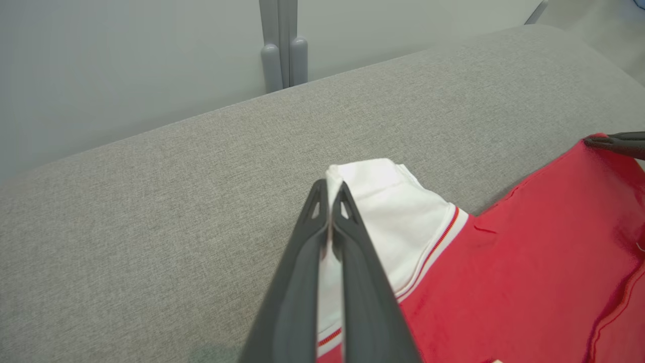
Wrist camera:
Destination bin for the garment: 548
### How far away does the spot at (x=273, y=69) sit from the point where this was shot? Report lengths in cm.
The estimated depth of the spot at (x=273, y=69) from the camera is 55.0 centimetres.

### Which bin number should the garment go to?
The garment should go to bin 548.

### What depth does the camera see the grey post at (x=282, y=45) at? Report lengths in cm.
From the lens, the grey post at (x=282, y=45) is about 52.8 centimetres away.

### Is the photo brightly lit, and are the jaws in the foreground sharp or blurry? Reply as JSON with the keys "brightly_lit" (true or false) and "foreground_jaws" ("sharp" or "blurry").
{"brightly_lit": true, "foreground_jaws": "blurry"}

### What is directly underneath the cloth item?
a grey textured surface

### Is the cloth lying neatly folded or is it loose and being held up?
It is loose and partly held up by grippers.

